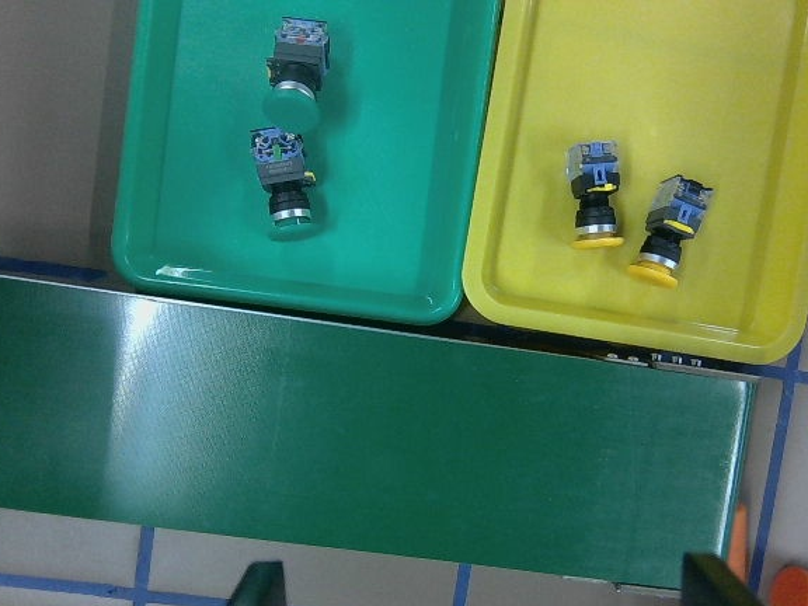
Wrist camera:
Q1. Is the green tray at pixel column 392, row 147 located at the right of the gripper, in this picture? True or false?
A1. False.

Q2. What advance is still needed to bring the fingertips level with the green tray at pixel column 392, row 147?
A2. 14.0 inches.

